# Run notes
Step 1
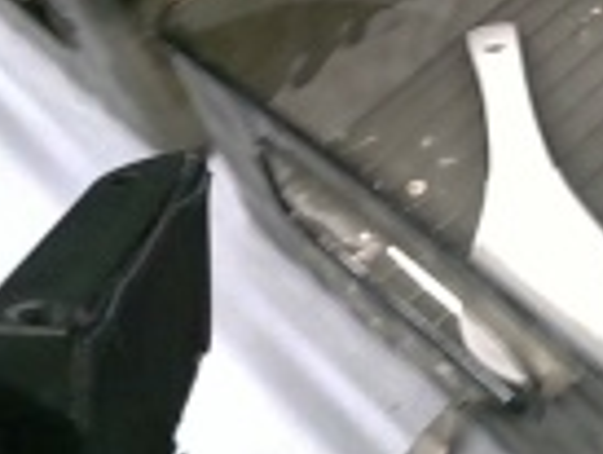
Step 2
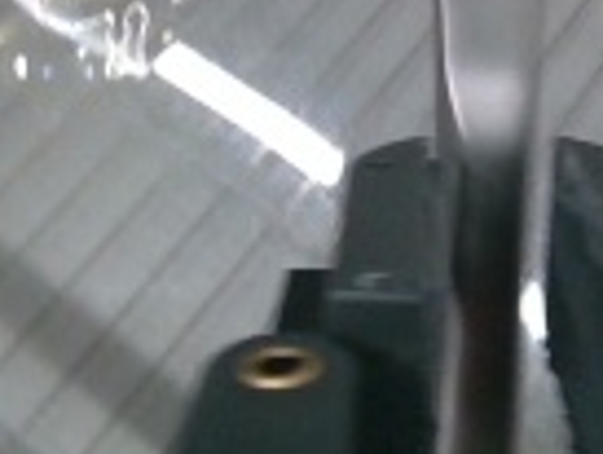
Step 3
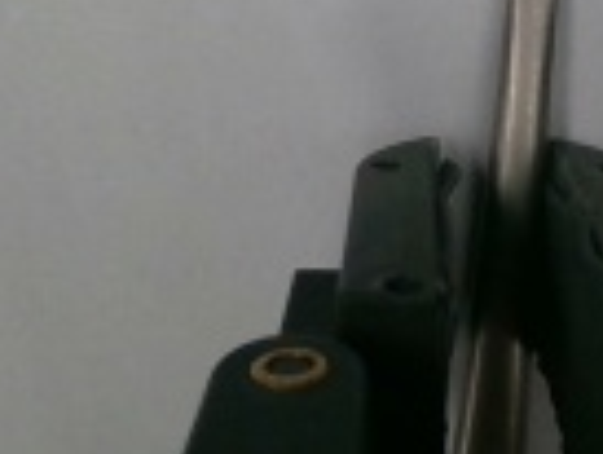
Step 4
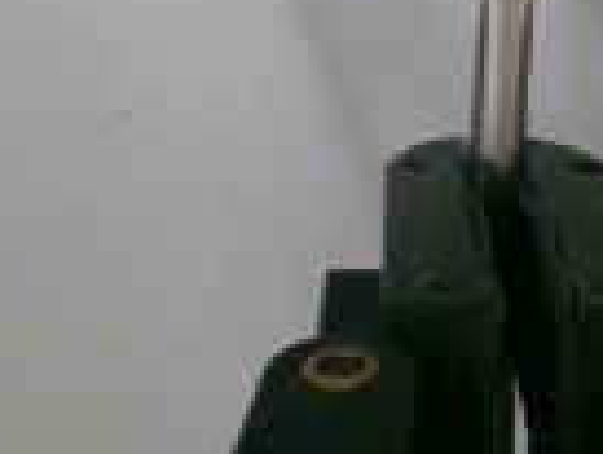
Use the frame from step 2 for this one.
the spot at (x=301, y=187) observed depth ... 169 millimeters
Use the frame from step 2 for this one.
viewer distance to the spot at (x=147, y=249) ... 167 millimeters
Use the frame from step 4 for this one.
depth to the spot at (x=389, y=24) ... 144 millimeters
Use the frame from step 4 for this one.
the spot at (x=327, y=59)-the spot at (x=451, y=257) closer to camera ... the spot at (x=451, y=257)
